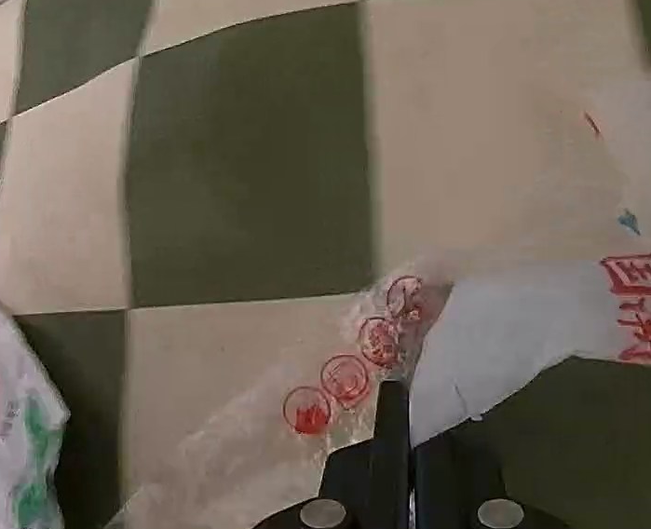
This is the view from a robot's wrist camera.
Measured in 3D, the distance from the spot at pixel (x=371, y=499) to the spot at pixel (x=448, y=476) is 1.3 cm.
A string stretched from the spot at pixel (x=569, y=378) to the spot at pixel (x=595, y=492) would measure 2.7 cm.
The camera sees the spot at pixel (x=569, y=378) at a depth of 12.0 cm.
Depth comparison of the spot at pixel (x=595, y=492) and the spot at pixel (x=284, y=289): the farther is the spot at pixel (x=284, y=289).
The depth of the spot at pixel (x=193, y=166) is 16.1 cm.
The image puts the spot at pixel (x=310, y=176) at a depth of 15.0 cm.
Measured point to point, the spot at pixel (x=284, y=289) and the spot at pixel (x=193, y=166) are 4.6 cm apart.
